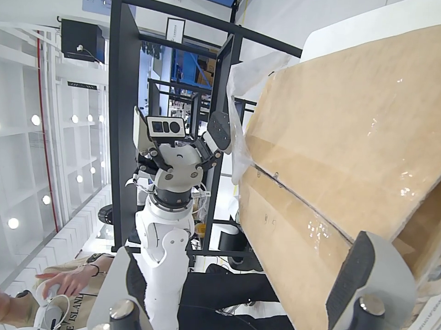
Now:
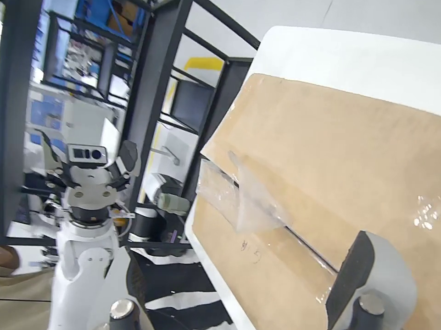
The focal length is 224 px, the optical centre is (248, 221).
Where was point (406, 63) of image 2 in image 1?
[429, 17]
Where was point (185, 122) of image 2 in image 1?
hidden
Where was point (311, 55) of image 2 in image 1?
[343, 46]
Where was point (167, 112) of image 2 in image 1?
hidden
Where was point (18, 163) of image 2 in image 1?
[131, 191]
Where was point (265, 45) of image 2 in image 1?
[305, 53]
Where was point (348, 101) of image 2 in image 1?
[328, 60]
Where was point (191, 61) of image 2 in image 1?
hidden
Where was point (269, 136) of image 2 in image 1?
[280, 119]
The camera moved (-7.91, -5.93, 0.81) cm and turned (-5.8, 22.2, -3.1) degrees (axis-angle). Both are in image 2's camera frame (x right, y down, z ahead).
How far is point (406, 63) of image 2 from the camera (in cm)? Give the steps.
Same point in image 1: (429, 17)
Lens distortion: too large to triangulate
Depth by eye ~ 28.4 cm
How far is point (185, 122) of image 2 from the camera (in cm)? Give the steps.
Same point in image 1: hidden, so can't triangulate
Depth by eye ~ 181.8 cm
